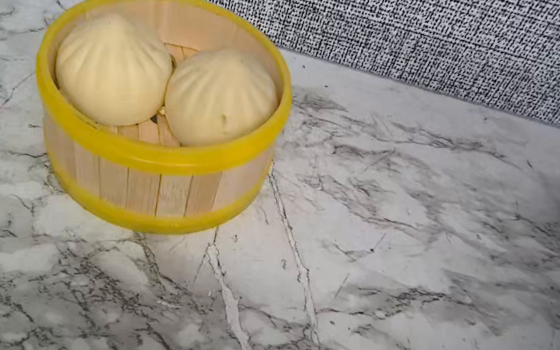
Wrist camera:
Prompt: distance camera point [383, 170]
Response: From the viewpoint of this photo, point [383, 170] is 0.375 m away.

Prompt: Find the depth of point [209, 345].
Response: Looking through the camera, point [209, 345] is about 0.236 m away.

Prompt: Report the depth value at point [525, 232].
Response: The camera's distance to point [525, 232] comes out to 0.374 m.

